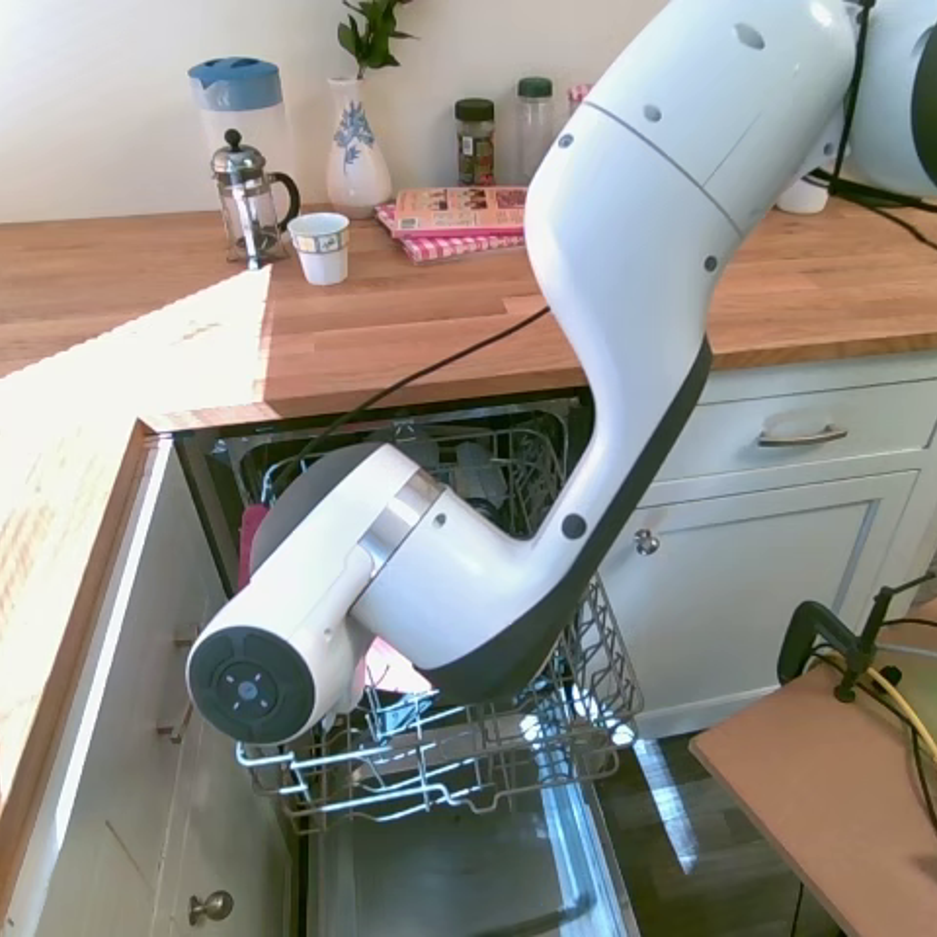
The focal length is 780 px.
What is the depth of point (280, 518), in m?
0.439
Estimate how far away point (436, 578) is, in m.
0.432
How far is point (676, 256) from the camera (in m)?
0.364
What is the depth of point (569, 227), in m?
0.368
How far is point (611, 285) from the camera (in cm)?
37.1
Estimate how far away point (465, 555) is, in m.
0.441
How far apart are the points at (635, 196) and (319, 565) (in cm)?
24.6
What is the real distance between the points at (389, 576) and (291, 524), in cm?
6.2
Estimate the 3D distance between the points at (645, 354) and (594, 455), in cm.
6.5
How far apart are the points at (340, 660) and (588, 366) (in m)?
0.214
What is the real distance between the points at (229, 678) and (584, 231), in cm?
28.7
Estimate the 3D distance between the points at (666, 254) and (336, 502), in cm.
21.6
